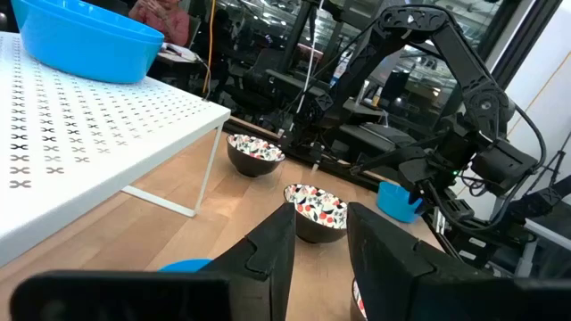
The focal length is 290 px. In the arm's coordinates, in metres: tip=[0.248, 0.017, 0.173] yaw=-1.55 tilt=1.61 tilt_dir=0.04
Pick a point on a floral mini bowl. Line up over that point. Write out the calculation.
Floral mini bowl: at (319, 208)
Where the gripper would land: (280, 284)
Offset right in the picture ≈ 0.104 m
Offset up in the picture ≈ 0.352 m
Picture right, in the arm's axes = (cos(yaw), sin(yaw)) = (cos(-1.55), sin(-1.55)) = (0.021, -1.000)
Picture up, in the arm's axes = (-sin(yaw), cos(yaw)) = (1.000, 0.021)
Move = offset right · picture right + offset up · picture up = 0.104 · (0.021, -1.000) + 0.352 · (1.000, 0.021) = (0.354, -0.097) m
New position = tip + move = (0.248, 0.017) + (0.354, -0.097) = (0.602, -0.080) m
Length of the move = √(0.354² + (-0.097)²) = 0.367 m
Lined up already (within 0.02 m)? 0.367 ≥ 0.02, so no
